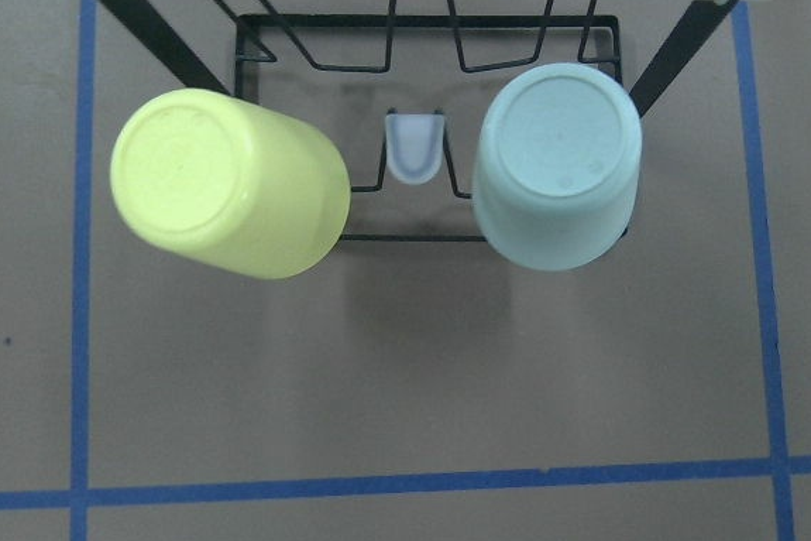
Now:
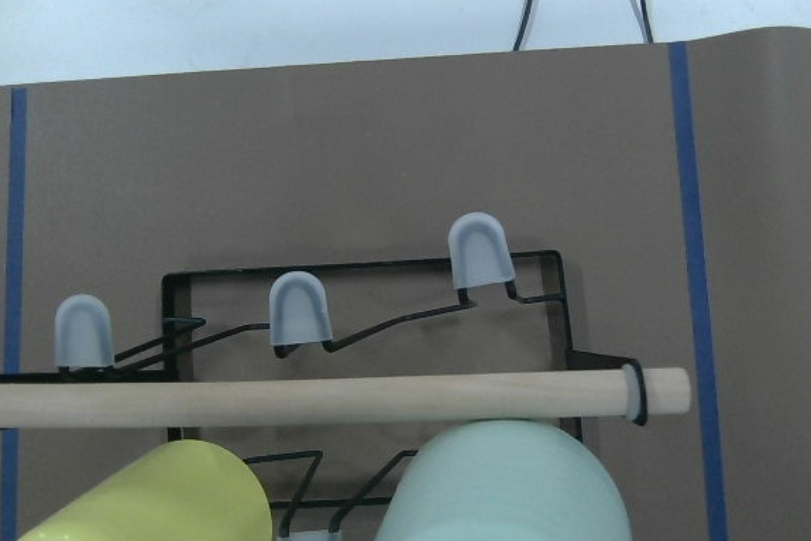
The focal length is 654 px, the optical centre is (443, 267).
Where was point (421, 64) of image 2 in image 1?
out of view
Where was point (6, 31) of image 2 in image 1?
out of view
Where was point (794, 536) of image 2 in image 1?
out of view
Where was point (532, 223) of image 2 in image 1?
out of view
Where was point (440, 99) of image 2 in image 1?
out of view
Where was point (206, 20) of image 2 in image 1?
out of view
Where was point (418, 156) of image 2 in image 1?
out of view
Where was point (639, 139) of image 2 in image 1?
out of view
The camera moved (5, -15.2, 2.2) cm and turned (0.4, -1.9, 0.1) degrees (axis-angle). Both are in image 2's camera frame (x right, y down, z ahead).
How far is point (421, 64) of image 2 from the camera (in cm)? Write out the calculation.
Same point in image 1: out of view, so can't triangulate
Estimated depth ≈ 39.3 cm
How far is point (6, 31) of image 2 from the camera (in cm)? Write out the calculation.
Same point in image 1: out of view, so can't triangulate
Estimated depth ≈ 50.9 cm
